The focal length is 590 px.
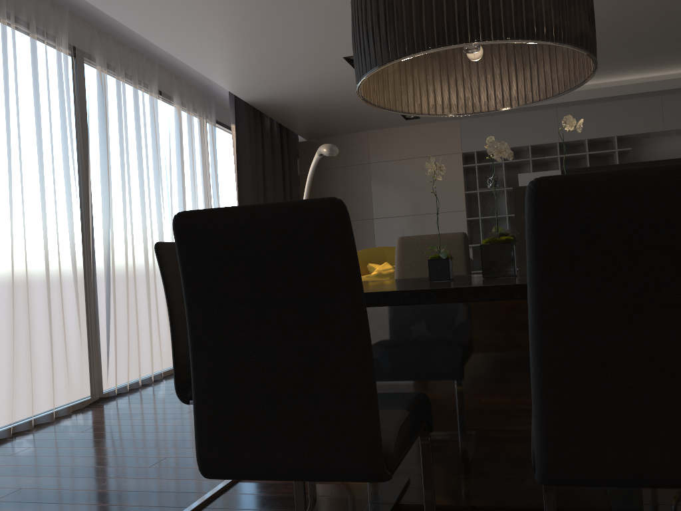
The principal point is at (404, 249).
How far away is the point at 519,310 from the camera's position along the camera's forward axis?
1903mm

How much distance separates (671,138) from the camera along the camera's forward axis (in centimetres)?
687

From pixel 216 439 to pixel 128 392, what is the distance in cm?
367

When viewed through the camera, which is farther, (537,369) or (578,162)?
(578,162)

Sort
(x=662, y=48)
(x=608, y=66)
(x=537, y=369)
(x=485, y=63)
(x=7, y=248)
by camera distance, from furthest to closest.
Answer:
(x=608, y=66)
(x=662, y=48)
(x=7, y=248)
(x=485, y=63)
(x=537, y=369)

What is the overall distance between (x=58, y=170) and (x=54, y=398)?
1449mm

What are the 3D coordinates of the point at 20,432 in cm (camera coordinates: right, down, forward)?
(-223, 106, 339)

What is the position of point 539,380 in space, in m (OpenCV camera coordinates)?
(0.24, 0.24, 1.06)

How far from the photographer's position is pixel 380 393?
155 cm

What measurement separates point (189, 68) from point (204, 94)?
728 millimetres

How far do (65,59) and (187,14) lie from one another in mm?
921

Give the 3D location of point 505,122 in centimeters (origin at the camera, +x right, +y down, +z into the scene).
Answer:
(120, -151, 693)

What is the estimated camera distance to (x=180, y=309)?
6.76ft

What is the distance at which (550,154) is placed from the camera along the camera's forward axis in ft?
23.5

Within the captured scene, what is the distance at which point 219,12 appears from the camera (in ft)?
12.2

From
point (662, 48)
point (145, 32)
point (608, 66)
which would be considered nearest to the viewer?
point (145, 32)

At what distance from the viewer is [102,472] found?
2.58 meters

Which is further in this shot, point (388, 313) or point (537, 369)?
point (388, 313)

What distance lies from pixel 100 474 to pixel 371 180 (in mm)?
5166

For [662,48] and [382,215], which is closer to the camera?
[662,48]

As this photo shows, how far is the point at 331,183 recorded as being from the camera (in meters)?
7.51

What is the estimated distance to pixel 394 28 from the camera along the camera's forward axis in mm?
1683

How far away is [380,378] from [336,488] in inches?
20.6
